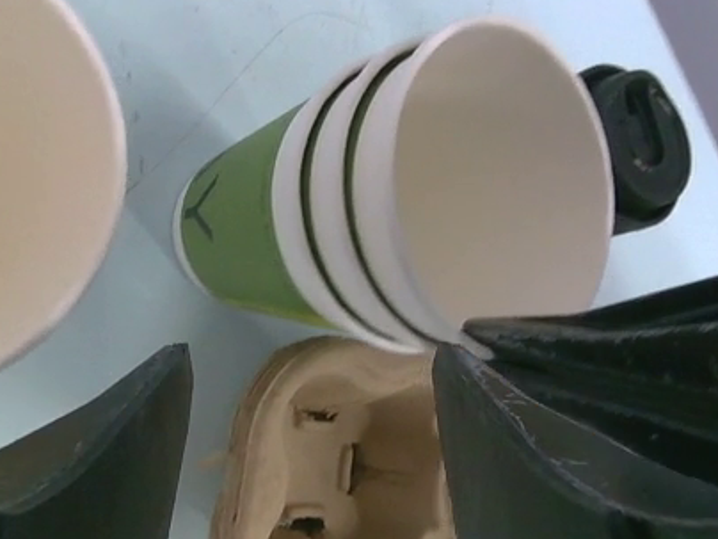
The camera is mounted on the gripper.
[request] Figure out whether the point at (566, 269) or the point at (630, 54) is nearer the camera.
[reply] the point at (566, 269)
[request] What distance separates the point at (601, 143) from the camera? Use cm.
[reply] 20.5 centimetres
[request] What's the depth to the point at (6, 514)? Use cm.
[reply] 6.1 centimetres
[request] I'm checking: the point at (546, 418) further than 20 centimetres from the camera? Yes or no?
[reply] no
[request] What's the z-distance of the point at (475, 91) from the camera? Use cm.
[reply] 20.8 centimetres
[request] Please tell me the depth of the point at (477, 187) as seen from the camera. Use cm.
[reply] 23.0 centimetres
